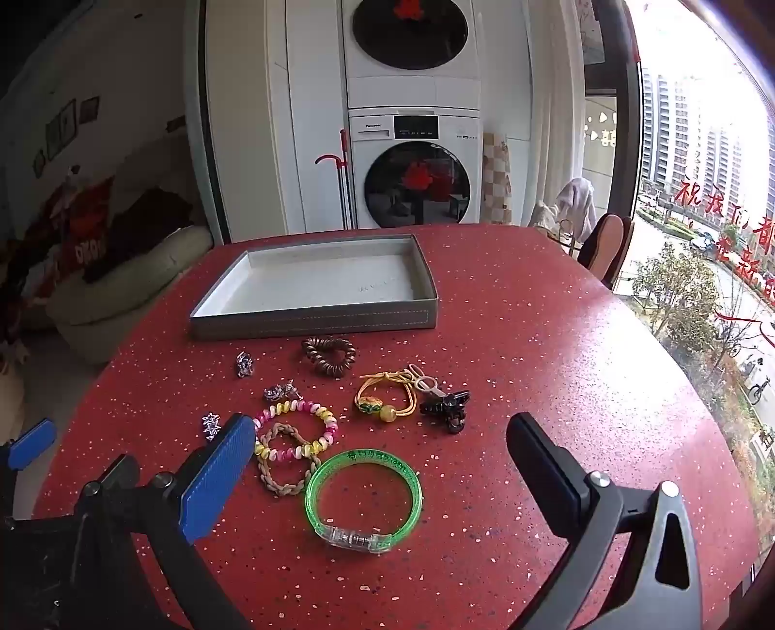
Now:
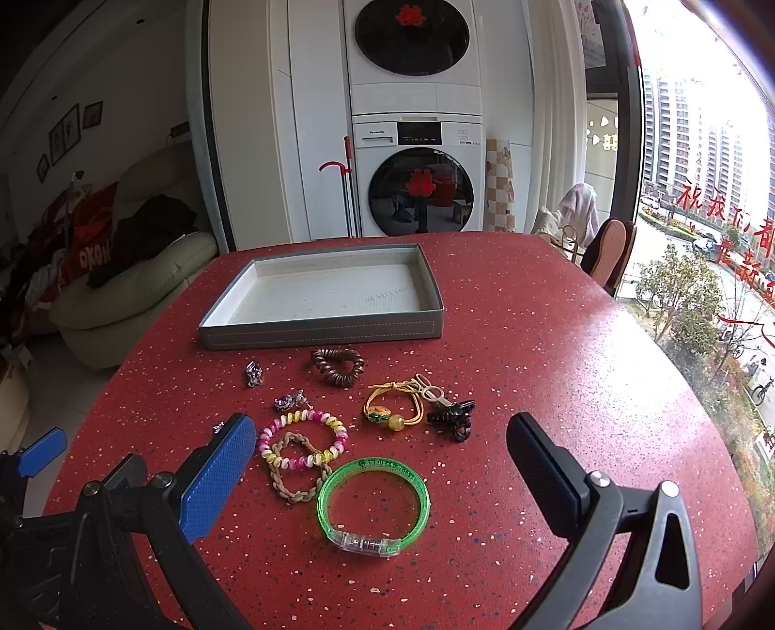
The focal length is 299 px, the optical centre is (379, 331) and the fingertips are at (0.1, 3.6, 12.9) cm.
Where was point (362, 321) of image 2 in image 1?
[354, 310]
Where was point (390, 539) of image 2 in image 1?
[381, 534]
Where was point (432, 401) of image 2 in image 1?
[426, 392]
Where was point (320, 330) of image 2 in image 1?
[311, 320]
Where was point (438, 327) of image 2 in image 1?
[432, 316]
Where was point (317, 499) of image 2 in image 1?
[306, 492]
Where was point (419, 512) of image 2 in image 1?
[411, 507]
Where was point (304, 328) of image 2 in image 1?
[295, 317]
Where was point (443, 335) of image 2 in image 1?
[437, 325]
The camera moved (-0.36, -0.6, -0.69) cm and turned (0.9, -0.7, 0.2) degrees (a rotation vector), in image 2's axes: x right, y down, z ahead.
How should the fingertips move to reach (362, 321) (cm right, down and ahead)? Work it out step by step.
Match in image 1: (354, 310)
Lens distortion: small
Corrected for the turn = (354, 310) rotated by (-0.9, 0.7, -0.2) degrees = (358, 315)
Disparity in y = 315 - 321 = -6 px, too small to triangulate
Depth ≈ 31.1 cm
Right of the camera = (x - centre x) * depth / focal length = (362 - 379) * 31.1 / 299 = -1.8 cm
Down from the camera = (y - centre y) * depth / focal length = (321 - 331) * 31.1 / 299 = -1.0 cm
From the fingertips = (right, down, depth) - fingertips = (-1.8, -1.0, 31.1) - (0.1, 3.6, 12.9) = (-1.9, -4.6, 18.2) cm
Between the fingers? no
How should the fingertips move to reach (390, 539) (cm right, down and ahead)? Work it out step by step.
Match in image 1: (381, 534)
Lens distortion: too large to triangulate
Depth ≈ 14.7 cm
Right of the camera ≈ 0.7 cm
Down from the camera ≈ 12.5 cm
From the fingertips = (right, down, depth) - fingertips = (0.7, 12.5, 14.7) - (0.1, 3.6, 12.9) = (0.6, 8.9, 1.8) cm
Between the fingers? no
